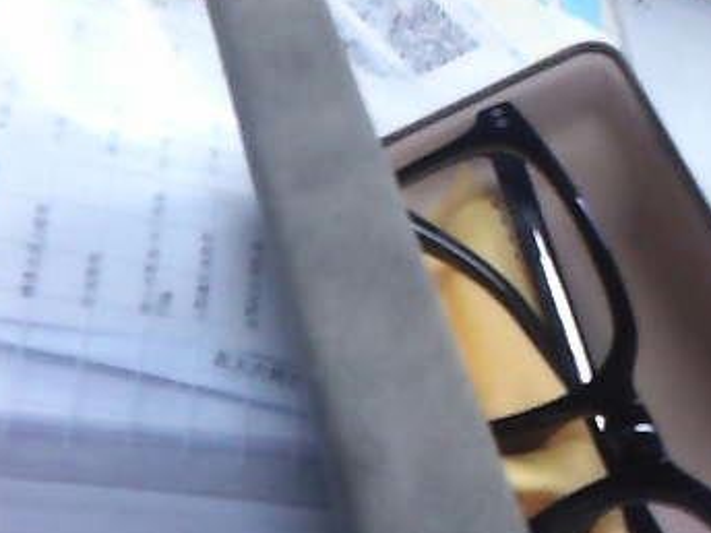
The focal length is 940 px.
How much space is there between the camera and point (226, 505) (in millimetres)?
174

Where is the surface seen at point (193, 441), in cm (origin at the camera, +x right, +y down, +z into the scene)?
(-3.0, 3.2, 17.7)

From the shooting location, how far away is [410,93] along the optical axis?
234 millimetres

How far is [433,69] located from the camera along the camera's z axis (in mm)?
243

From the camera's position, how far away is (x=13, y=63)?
0.652 feet

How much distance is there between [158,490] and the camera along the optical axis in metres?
0.171

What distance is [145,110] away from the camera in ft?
0.667

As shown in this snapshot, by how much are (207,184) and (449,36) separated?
0.090m

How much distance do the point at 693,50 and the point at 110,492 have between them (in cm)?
24.5

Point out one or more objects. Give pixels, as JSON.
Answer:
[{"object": "yellow cloth", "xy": [470, 323]}, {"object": "black-framed glasses", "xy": [583, 377]}]

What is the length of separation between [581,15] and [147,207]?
0.160 m

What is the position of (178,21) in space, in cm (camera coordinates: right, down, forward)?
(-4.1, -5.7, 22.0)

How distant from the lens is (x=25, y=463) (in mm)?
166

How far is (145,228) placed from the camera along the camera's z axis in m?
0.189
